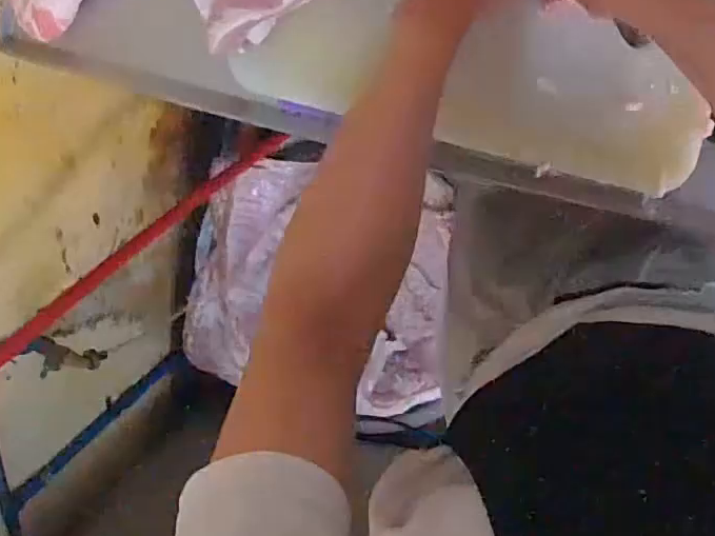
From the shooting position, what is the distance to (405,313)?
1261mm

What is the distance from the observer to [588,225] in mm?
558

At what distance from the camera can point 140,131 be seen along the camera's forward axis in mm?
1120

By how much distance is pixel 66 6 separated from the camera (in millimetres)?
559

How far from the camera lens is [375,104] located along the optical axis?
1.262 feet

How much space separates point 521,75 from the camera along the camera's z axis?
45.9 cm
